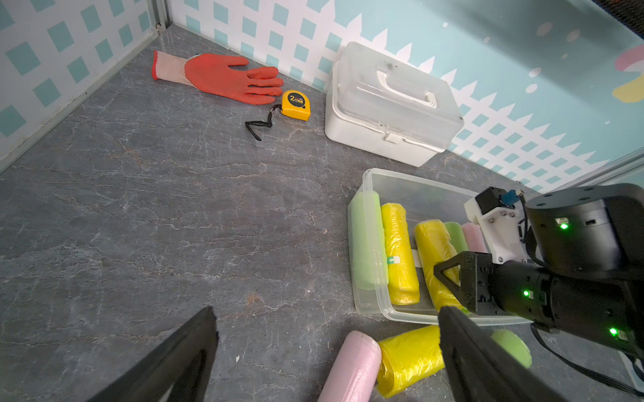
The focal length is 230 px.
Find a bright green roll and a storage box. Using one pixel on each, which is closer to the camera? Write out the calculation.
Bright green roll: pixel (361, 256), depth: about 31.5 cm
Storage box: pixel (392, 109), depth: about 40.9 cm
Comparison: 31.5 < 40.9
Closer to the camera: bright green roll
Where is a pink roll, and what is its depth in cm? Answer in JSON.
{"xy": [350, 383], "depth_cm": 24.3}
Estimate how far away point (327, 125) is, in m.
0.457
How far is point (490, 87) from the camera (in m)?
0.531
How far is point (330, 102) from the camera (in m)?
0.455
